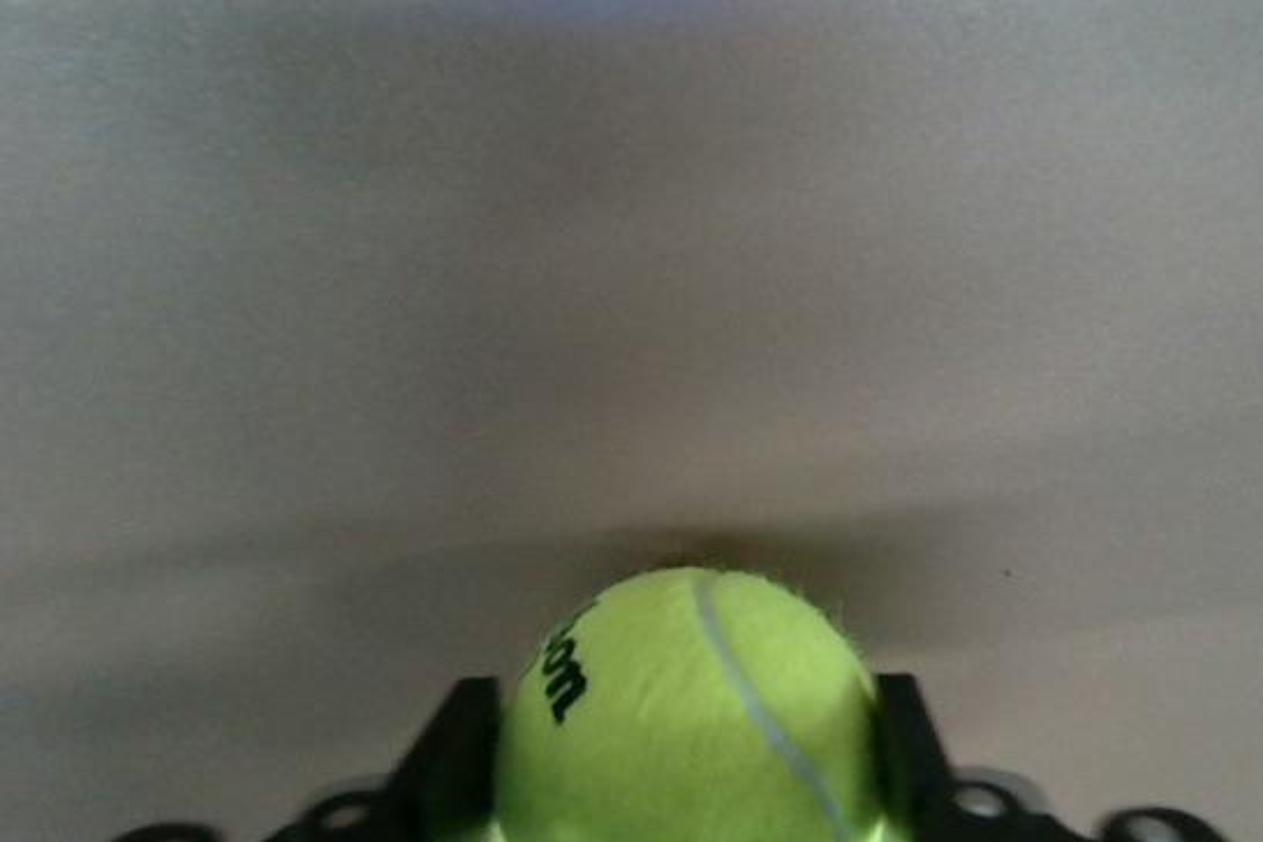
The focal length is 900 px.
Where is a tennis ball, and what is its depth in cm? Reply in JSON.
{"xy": [685, 778], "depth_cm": 12.3}
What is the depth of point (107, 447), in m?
0.152
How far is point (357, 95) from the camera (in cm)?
13.0
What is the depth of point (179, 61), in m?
0.127
